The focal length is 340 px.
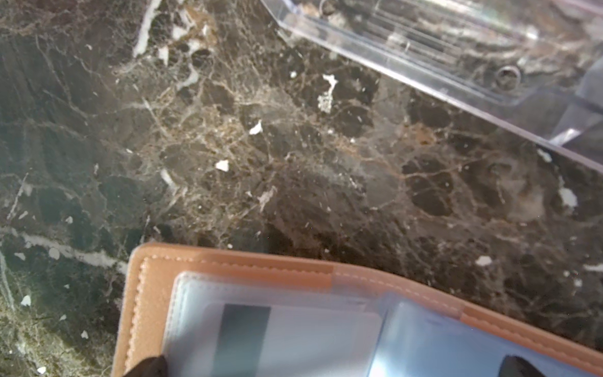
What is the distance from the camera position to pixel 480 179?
102mm

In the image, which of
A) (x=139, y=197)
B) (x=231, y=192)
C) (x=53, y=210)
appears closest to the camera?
(x=231, y=192)

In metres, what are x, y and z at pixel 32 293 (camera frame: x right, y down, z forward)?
(-0.142, 0.052, 0.199)

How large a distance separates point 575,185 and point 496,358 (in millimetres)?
52

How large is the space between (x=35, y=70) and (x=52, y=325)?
123mm

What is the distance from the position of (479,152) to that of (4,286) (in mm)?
252

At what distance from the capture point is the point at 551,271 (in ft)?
0.31

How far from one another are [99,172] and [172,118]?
0.05 metres

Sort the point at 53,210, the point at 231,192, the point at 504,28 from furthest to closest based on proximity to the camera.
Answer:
1. the point at 53,210
2. the point at 231,192
3. the point at 504,28

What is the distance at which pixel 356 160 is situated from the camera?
118 mm

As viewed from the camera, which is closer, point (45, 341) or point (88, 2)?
point (88, 2)

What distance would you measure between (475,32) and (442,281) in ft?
0.24

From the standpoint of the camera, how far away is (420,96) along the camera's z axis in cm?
10.8

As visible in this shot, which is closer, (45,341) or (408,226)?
(408,226)

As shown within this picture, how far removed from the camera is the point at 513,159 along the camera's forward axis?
0.321 ft

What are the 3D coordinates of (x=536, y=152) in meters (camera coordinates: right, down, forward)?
(0.070, -0.010, 0.095)

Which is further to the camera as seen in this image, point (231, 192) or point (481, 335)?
point (231, 192)

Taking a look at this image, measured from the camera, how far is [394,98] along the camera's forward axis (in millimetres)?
111

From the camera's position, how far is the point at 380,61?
0.11 m

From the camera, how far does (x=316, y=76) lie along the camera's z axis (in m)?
0.12

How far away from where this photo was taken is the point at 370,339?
105 mm

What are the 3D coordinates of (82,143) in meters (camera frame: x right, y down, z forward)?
(-0.104, -0.020, 0.174)

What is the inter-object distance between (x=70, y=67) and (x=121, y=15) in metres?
0.04
